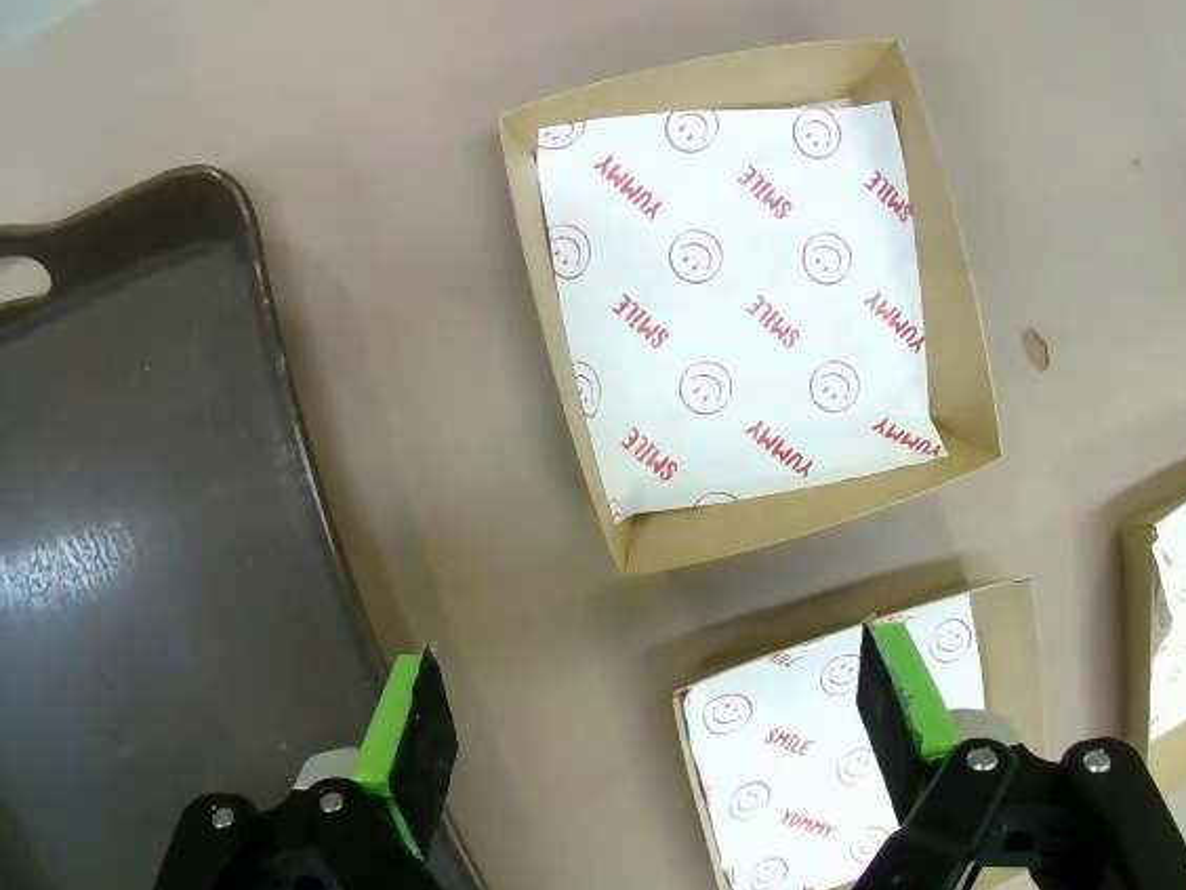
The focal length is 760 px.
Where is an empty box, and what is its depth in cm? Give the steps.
Location: (737, 297)
Opposite edges: (693, 62), (814, 528)
Size in the image = sqrt((814 - 693)^2 + (528 - 62)^2) = 481 px
Physical size ≈ 15.5 cm
Depth = focal length * physical size / size in the image = 760 * 15.5 / 481 = 24.5 cm
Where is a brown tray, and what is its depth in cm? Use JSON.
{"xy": [127, 594], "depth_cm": 23.6}
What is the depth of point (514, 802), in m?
0.264
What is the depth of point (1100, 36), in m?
0.266
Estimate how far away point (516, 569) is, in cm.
25.6
